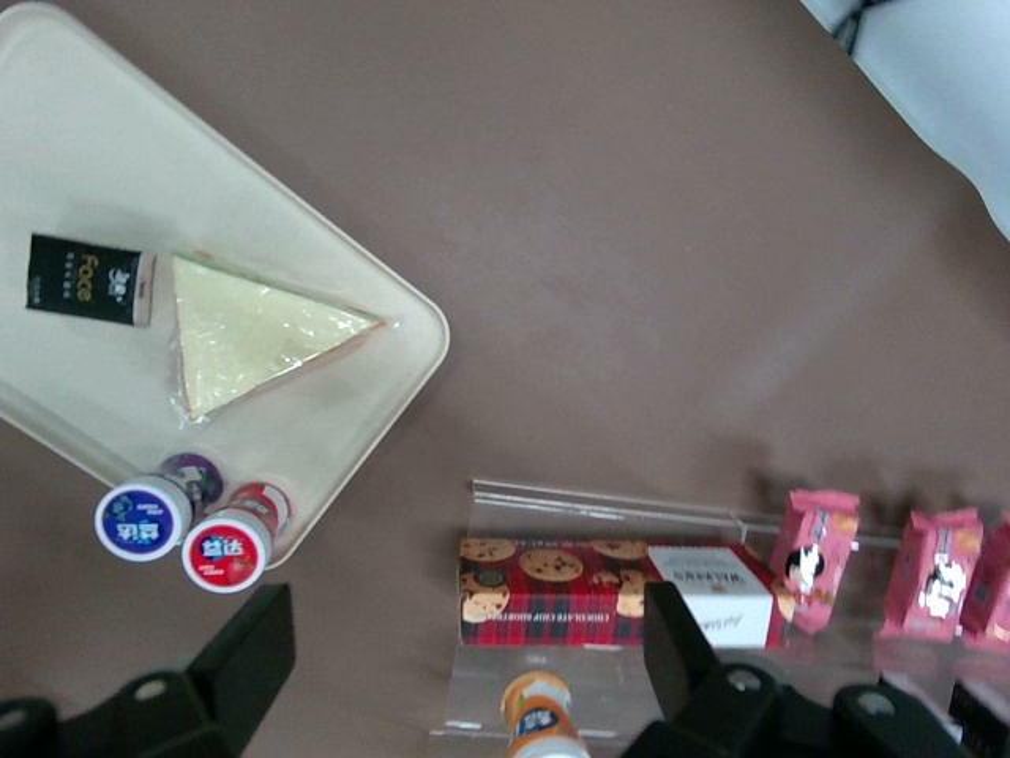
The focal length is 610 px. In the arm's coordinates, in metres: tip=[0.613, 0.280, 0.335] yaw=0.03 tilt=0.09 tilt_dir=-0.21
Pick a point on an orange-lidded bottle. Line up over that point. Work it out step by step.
Orange-lidded bottle: at (540, 716)
Going straight down, the gripper lands at: (463, 383)
Gap right in the image ≈ 0.042 m
Gap up in the image ≈ -0.203 m
Image right, in the arm's axes = (cos(yaw), sin(yaw)) = (cos(0.03), sin(0.03)) = (1.000, 0.030)
Image up, in the arm's axes = (-sin(yaw), cos(yaw)) = (-0.030, 1.000)
Move = gap right × image right + gap up × image up = 0.042 × (1.000, 0.030) + (-0.203) × (-0.030, 1.000) = (0.048, -0.202) m
New position = tip + move = (0.613, 0.280) + (0.048, -0.202) = (0.661, 0.078) m
Distance to move = √(0.048² + (-0.202)²) = 0.208 m
Lined up already (within 0.02 m)? 0.208 ≥ 0.02, so no
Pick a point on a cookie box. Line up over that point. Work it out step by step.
Cookie box: at (616, 592)
Going straight down, the gripper lands at: (463, 383)
Gap right in the image ≈ 0.099 m
Gap up in the image ≈ -0.133 m
Image right, in the arm's axes = (cos(yaw), sin(yaw)) = (cos(0.03), sin(0.03)) = (1.000, 0.030)
Image up, in the arm's axes = (-sin(yaw), cos(yaw)) = (-0.030, 1.000)
Move = gap right × image right + gap up × image up = 0.099 × (1.000, 0.030) + (-0.133) × (-0.030, 1.000) = (0.103, -0.130) m
New position = tip + move = (0.613, 0.280) + (0.103, -0.130) = (0.716, 0.150) m
Distance to move = √(0.103² + (-0.130)²) = 0.166 m
Lined up already (within 0.02 m)? 0.166 ≥ 0.02, so no
